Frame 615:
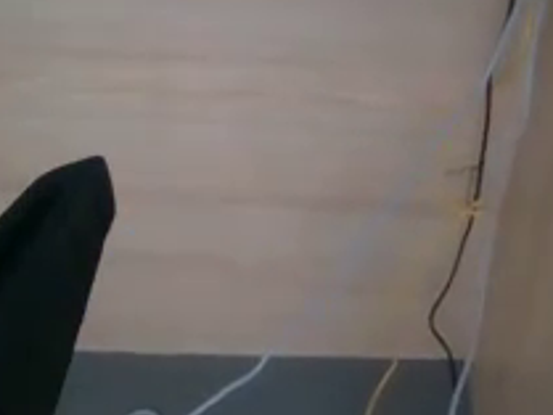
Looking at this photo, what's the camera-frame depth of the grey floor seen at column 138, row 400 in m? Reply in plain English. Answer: The distance from the camera to the grey floor seen at column 138, row 400 is 1.267 metres.
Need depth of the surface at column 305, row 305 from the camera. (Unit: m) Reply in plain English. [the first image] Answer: The z-distance from the camera to the surface at column 305, row 305 is 1.237 metres.
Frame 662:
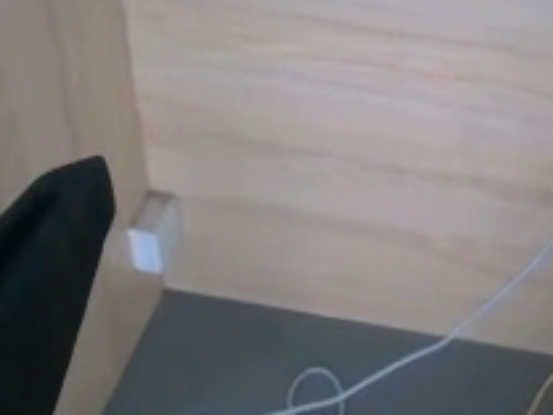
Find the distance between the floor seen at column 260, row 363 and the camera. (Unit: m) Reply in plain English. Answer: From where the picture was taken, the floor seen at column 260, row 363 is about 1.310 metres away.
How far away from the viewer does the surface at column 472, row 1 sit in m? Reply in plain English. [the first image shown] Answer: The surface at column 472, row 1 is at a depth of 0.902 metres.
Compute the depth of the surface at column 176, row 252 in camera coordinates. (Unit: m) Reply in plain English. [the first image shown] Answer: The estimated depth of the surface at column 176, row 252 from the camera is 1.182 metres.
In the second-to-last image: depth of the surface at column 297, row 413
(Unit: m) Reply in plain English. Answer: The range from the camera to the surface at column 297, row 413 is 1.237 metres.
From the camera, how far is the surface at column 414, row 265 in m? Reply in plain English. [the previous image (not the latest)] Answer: Measured from the camera, the surface at column 414, row 265 is 1.171 metres away.
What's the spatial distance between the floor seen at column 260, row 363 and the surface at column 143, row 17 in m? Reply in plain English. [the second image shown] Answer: Measured point to point, the floor seen at column 260, row 363 and the surface at column 143, row 17 are 0.526 metres apart.
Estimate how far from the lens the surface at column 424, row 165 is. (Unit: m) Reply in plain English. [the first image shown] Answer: The distance from the camera to the surface at column 424, row 165 comes out to 1.053 metres.
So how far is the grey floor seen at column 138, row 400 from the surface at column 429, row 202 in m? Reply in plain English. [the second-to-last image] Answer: distance from the grey floor seen at column 138, row 400 to the surface at column 429, row 202 is roughly 0.504 metres
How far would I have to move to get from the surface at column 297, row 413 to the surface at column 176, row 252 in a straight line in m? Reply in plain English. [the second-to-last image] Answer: Measured in 3D, the distance from the surface at column 297, row 413 to the surface at column 176, row 252 is 0.285 metres.
